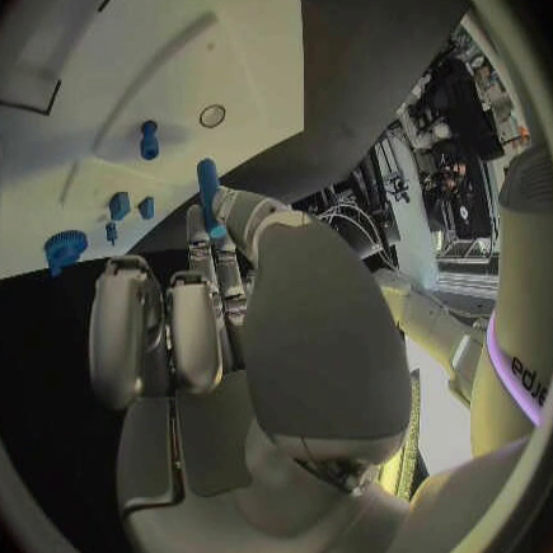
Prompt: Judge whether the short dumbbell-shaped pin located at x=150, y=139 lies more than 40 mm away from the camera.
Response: Yes.

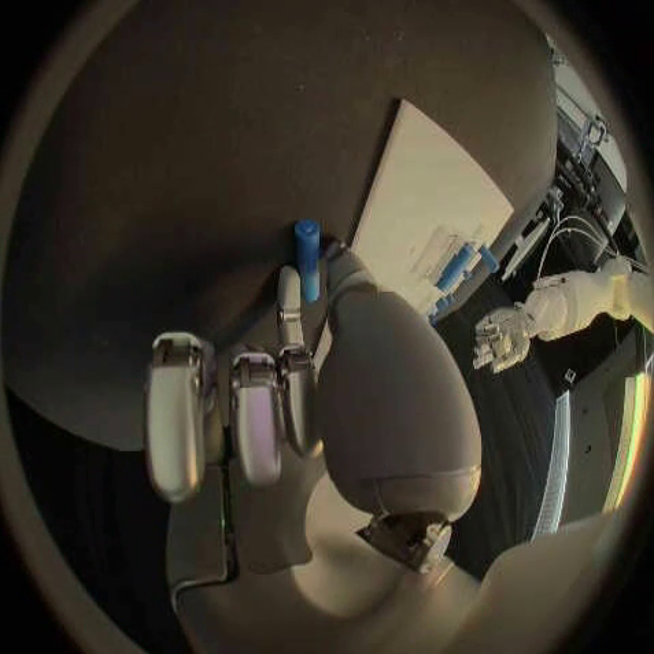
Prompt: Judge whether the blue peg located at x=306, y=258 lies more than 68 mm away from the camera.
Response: Yes.

